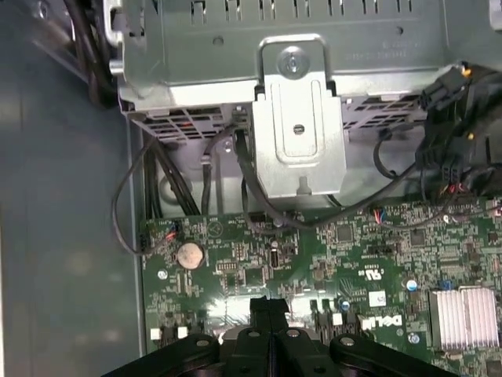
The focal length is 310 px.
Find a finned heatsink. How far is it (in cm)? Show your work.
Location: (464, 313)
Edges: (461, 289), (466, 348)
Size in pixels = sqrt((466 - 461)^2 + (348 - 289)^2) = 59 px
Physical size ≈ 4.5 cm
Depth = focal length * physical size / size in pixels = 310 * 4.5 / 59 = 23.6 cm
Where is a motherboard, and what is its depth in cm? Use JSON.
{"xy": [417, 290], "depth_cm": 24.5}
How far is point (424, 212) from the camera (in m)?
0.25
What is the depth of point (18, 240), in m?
0.12
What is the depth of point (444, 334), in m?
0.24
